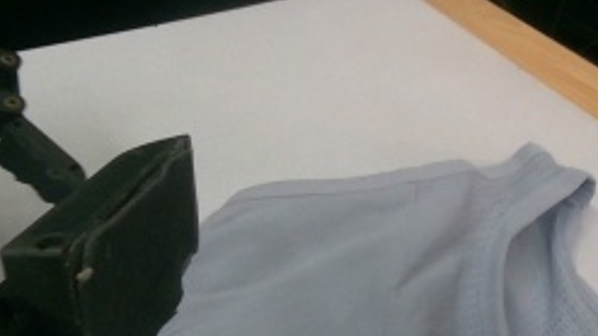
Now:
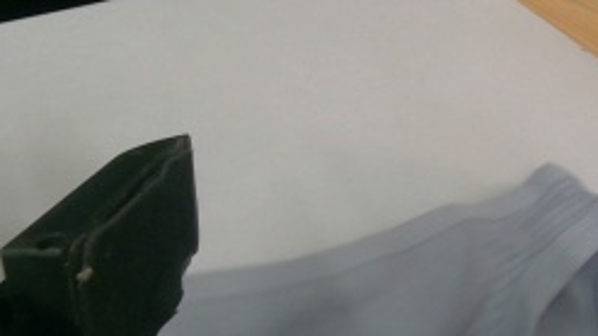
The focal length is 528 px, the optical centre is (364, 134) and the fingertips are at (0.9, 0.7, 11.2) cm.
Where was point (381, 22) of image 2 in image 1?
[359, 48]
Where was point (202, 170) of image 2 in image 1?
[202, 166]
